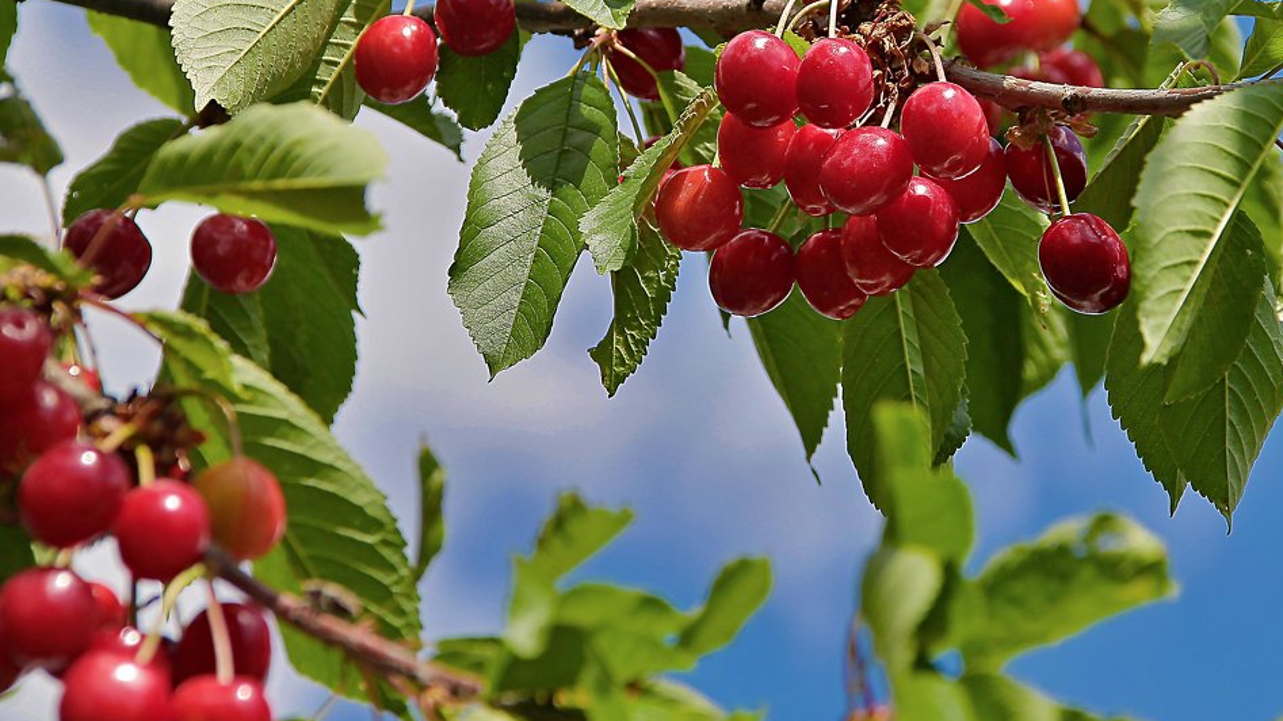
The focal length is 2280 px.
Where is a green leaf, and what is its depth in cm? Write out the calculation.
Location: (531, 213)
Edge pixels: (487, 363), (584, 67)
Apparent size = √((584 - 487)² + (363 - 67)²) = 311 px
Actual size ≈ 7.9 cm
Distance = focal length × actual size / apparent size = 2280 × 7.9 / 311 = 57.9 cm
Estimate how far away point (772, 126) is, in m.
0.560
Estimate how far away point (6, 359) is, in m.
0.422
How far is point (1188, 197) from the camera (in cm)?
48.6
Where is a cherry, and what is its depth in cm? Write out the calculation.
Location: (72, 495)
Edge pixels: (23, 526), (122, 462)
Apparent size = √((122 - 23)² + (526 - 462)²) = 118 px
Actual size ≈ 2.1 cm
Distance = focal length × actual size / apparent size = 2280 × 2.1 / 118 = 40.6 cm
